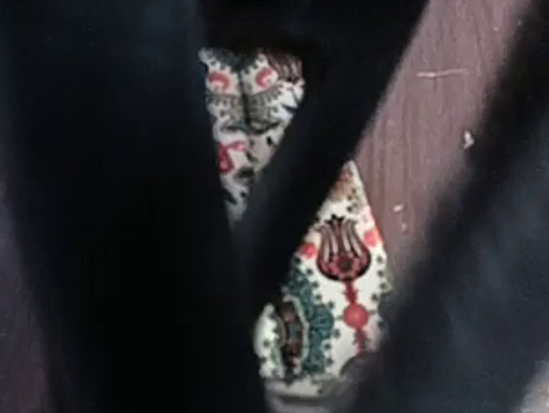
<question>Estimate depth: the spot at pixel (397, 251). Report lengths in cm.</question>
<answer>14.6 cm or so.</answer>
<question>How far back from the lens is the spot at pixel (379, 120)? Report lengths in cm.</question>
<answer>17.8 cm, roughly.</answer>
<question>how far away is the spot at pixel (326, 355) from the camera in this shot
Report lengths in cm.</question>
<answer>12.5 cm.</answer>
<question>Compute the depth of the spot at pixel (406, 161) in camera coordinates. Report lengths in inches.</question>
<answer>Around 6.5 in.</answer>
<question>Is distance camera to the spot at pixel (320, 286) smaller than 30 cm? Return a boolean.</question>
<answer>True</answer>
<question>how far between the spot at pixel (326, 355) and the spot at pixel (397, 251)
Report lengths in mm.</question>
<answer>35 mm</answer>
